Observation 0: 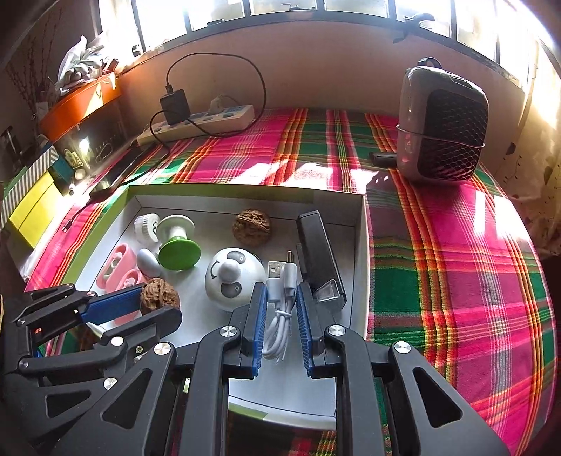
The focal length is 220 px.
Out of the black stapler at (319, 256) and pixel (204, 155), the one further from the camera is pixel (204, 155).
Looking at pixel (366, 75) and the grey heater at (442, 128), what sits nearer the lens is the grey heater at (442, 128).
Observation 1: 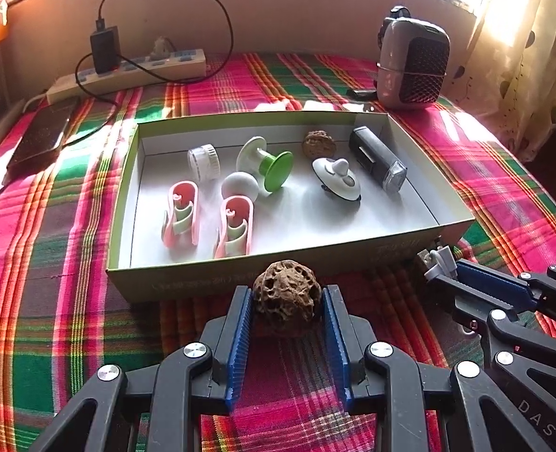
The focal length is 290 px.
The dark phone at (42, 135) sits 24 cm from the camera.
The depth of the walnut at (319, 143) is 24 cm.
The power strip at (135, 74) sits 34 cm from the camera.
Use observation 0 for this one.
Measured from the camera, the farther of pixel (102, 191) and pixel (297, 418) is pixel (102, 191).
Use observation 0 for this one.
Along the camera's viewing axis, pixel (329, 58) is 30 cm out.
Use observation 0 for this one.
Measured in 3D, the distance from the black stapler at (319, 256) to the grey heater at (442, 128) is 18 cm.
